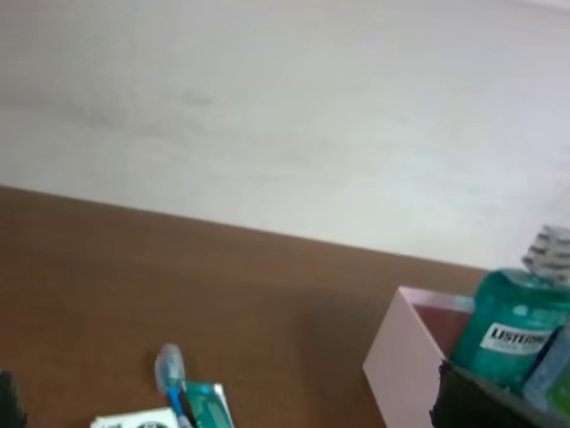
What is the distance between the camera and the teal mouthwash bottle? A rough figure will do. Don't use digits. Answer: Thirty-two centimetres.
The blue toothbrush, left of the hand or right of it? Answer: Left.
what is distance of the blue toothbrush to the camera
A rough figure will do. Don't use digits. Answer: Thirty-three centimetres.
Lateral shift needed to align the end effector with the teal mouthwash bottle? A rough figure will do. Don't use digits. Answer: Twenty-two centimetres right.
